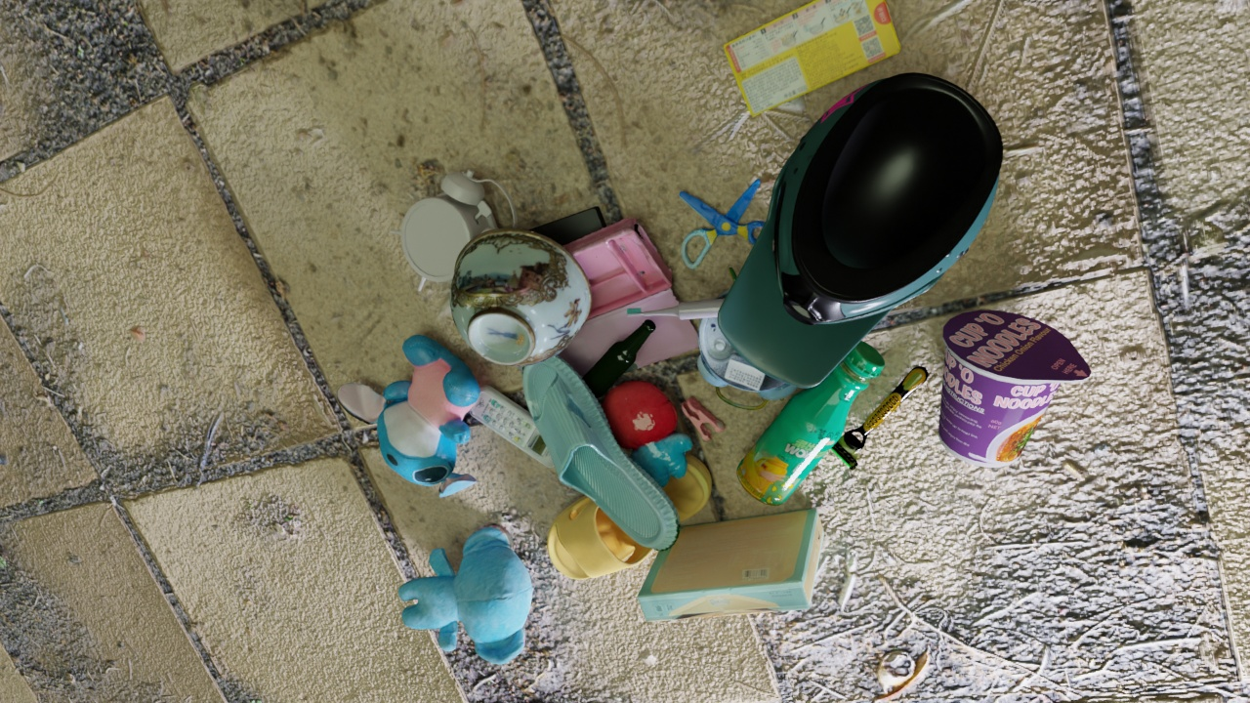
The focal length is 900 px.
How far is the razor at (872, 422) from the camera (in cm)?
97.5
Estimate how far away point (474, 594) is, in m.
1.163
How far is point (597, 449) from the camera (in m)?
0.998
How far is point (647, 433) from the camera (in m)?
1.017
